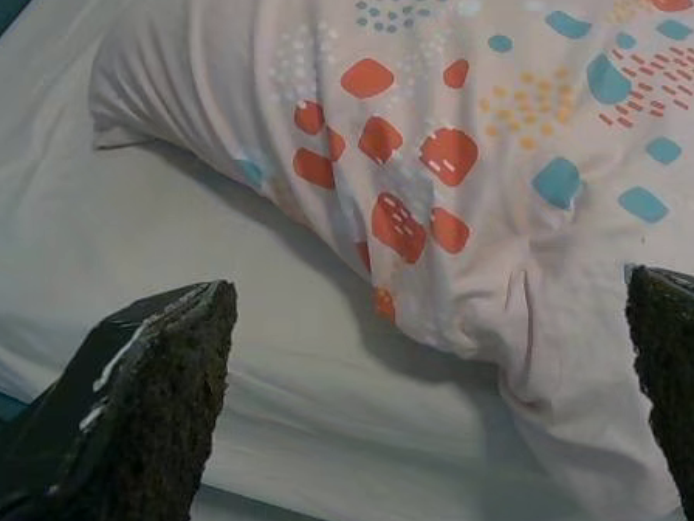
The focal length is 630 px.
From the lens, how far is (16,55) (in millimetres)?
740

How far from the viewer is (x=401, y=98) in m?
0.38

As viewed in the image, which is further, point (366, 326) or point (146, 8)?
point (146, 8)

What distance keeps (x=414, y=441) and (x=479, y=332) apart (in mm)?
134

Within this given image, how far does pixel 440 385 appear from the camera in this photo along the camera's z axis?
1.417 feet

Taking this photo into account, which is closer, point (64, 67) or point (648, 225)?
point (648, 225)

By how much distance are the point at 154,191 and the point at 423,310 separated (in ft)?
1.02

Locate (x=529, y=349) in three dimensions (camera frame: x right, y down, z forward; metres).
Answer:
(0.096, 0.048, 0.337)

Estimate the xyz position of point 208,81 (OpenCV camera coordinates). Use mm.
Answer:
(-103, -132, 472)

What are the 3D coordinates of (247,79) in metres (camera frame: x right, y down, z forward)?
(-0.070, -0.126, 0.445)

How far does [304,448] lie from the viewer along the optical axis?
0.50 m

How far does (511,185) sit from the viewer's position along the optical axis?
0.35 metres

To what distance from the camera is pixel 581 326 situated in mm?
320

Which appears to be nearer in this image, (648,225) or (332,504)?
(648,225)

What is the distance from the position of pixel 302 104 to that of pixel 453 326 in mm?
175

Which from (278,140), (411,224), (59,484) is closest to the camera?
(59,484)

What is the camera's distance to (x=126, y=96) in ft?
1.85

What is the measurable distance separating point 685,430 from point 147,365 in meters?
0.07

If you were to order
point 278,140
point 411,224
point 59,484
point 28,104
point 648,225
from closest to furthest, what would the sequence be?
point 59,484 < point 648,225 < point 411,224 < point 278,140 < point 28,104

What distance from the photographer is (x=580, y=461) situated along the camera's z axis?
0.33 metres

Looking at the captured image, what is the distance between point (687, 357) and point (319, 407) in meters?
0.39

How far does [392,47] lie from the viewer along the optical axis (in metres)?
0.40

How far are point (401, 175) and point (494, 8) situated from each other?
0.415ft
